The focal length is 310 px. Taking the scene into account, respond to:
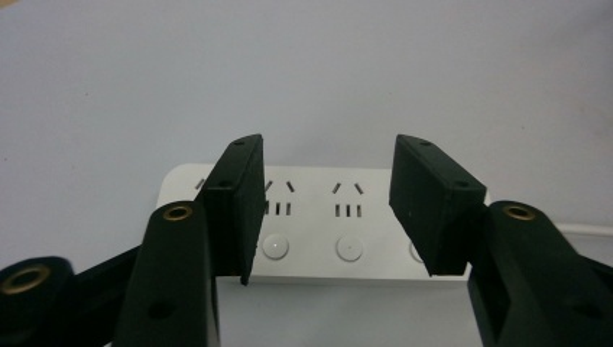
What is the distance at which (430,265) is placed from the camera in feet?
0.29

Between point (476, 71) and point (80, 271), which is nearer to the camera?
point (80, 271)

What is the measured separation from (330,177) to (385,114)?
0.09m

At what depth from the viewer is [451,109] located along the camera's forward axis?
254 millimetres

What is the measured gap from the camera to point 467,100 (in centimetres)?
25.8

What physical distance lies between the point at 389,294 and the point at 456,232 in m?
0.13

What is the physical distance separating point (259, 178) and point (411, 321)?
5.65 inches

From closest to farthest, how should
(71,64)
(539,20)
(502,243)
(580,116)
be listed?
1. (502,243)
2. (580,116)
3. (71,64)
4. (539,20)

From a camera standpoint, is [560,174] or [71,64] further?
[71,64]

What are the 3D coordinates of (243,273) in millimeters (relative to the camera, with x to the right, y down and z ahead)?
(-17, 28, 86)

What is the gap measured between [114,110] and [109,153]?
4.0cm

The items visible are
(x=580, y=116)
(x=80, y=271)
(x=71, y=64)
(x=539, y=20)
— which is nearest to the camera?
(x=80, y=271)

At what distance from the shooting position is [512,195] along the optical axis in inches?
8.78

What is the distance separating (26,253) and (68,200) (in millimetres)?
41

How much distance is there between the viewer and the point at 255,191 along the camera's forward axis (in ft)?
0.33

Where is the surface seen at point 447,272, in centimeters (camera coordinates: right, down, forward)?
(3.9, 2.7, 8.6)

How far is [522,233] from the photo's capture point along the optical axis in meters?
0.07

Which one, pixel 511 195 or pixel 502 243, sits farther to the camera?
pixel 511 195

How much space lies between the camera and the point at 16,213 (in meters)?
0.22

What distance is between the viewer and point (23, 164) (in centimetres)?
23.4

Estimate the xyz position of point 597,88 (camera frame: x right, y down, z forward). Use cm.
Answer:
(24.6, -7.1, 26.2)

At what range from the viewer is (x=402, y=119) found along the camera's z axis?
0.25 metres

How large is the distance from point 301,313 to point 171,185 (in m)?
0.11
